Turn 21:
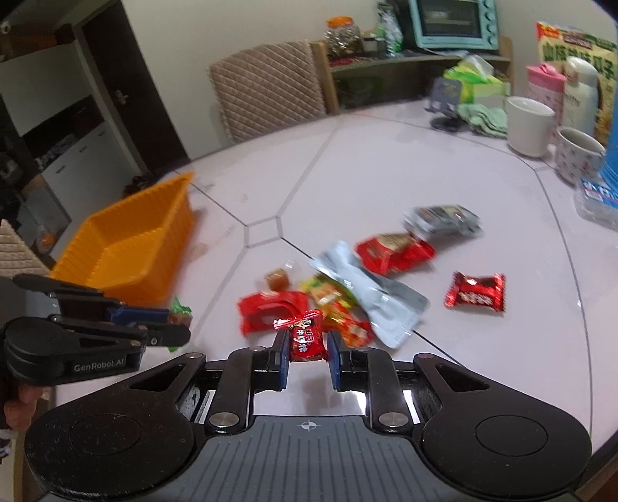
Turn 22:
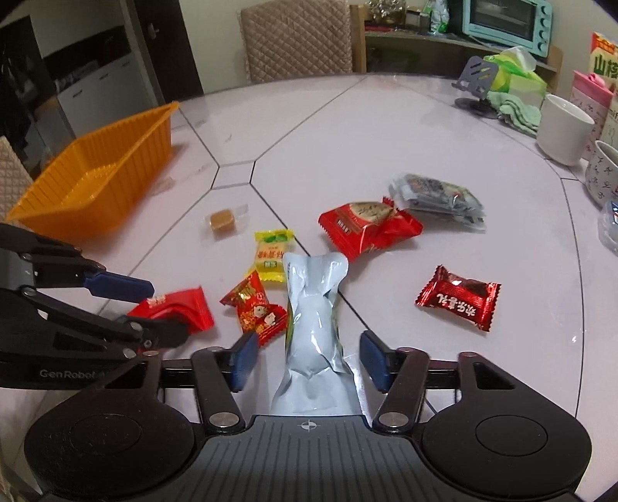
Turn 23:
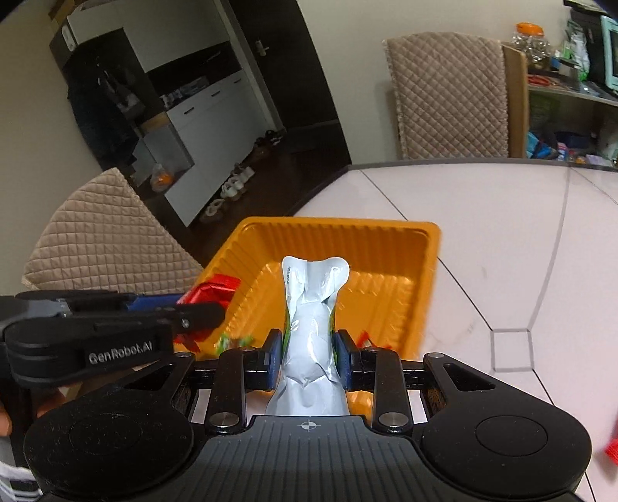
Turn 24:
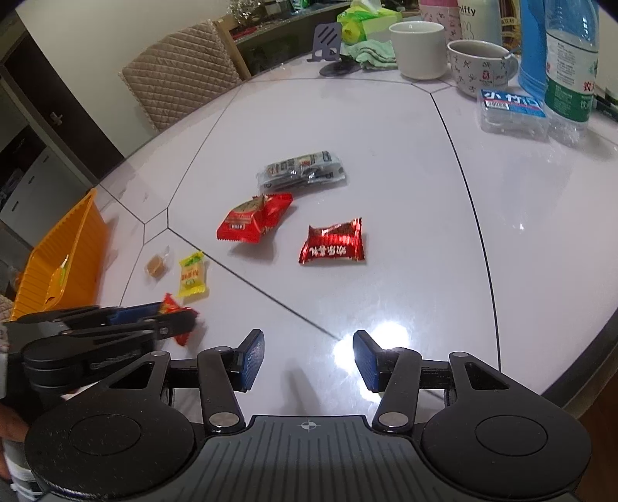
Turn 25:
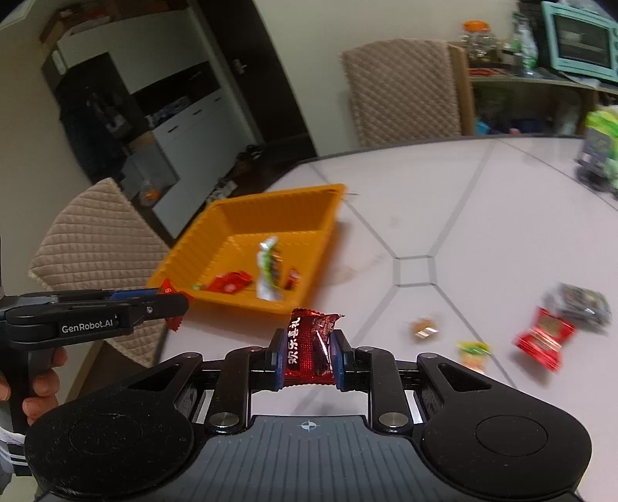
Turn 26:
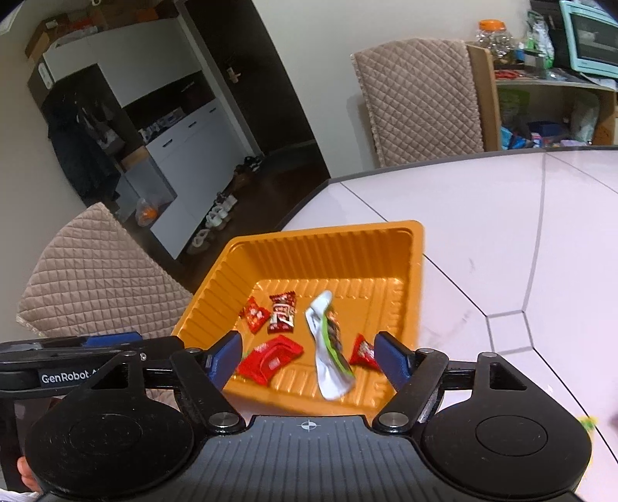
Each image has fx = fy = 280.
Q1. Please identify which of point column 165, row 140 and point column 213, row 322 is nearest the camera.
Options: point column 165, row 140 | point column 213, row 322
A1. point column 213, row 322

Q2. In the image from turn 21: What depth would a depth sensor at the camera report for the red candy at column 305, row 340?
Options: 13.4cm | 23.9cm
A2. 13.4cm

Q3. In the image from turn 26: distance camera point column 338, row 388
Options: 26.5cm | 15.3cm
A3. 26.5cm

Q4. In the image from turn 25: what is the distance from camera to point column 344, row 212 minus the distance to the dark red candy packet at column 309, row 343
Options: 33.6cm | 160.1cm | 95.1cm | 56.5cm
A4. 33.6cm

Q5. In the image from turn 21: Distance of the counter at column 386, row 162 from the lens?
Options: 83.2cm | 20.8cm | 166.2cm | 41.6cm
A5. 41.6cm

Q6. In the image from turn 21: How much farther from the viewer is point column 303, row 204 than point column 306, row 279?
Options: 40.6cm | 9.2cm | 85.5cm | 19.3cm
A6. 9.2cm

